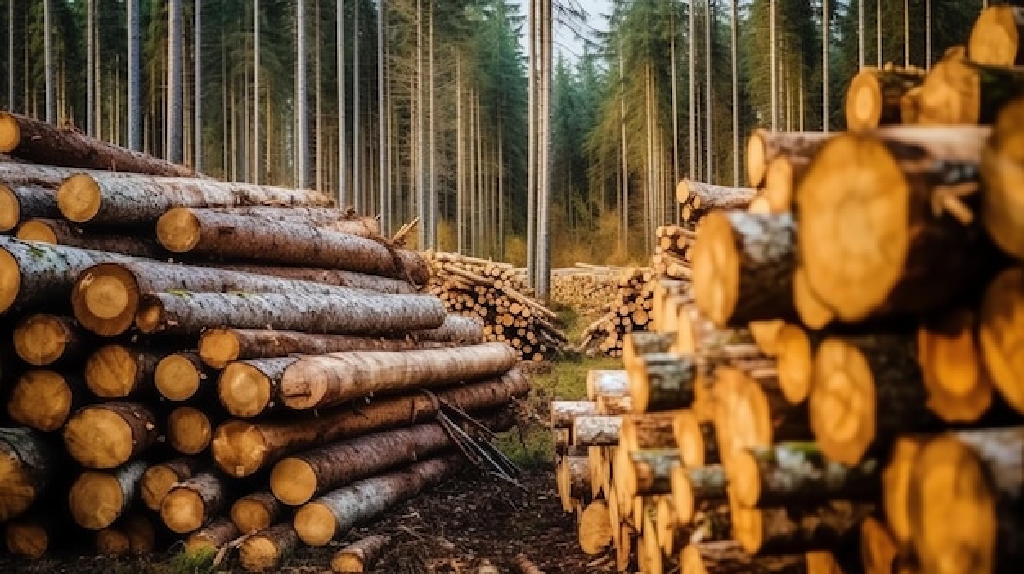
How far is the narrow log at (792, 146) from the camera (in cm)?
348.6
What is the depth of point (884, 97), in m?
3.361
